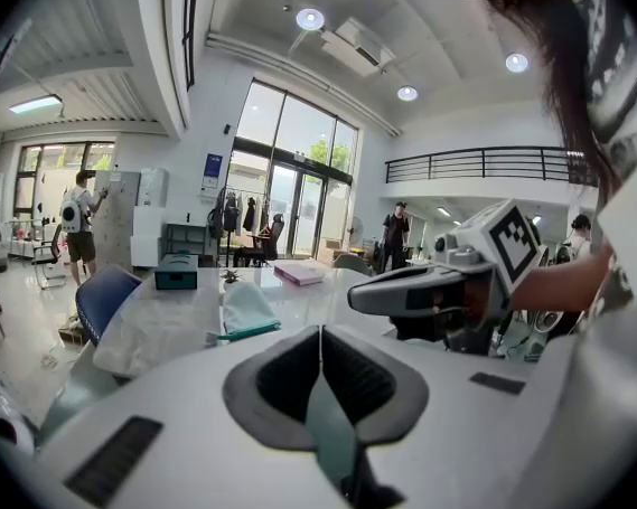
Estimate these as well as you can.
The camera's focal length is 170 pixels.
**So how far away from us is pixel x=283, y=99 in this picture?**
10.1 ft

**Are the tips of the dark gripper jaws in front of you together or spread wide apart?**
Together, or nearly so

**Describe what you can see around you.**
You are looking across a white table in a bright, high-ceilinged room with tall windows, glass doors and a balcony with a black railing. On the table are a pale bag-like item with a teal edge, a pink box, a small plant and a dark teal box, and a second hand-held gripper with a black-and-white marker is on the right. A person with long hair is close by on the right, while others stand further back, including one with a white backpack by some grey cabinets.

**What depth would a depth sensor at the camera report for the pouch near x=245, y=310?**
1.4 ft

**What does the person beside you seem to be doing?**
They seem to be using hand-held grippers to handle items on a white table.

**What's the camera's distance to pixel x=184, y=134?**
7.1 ft

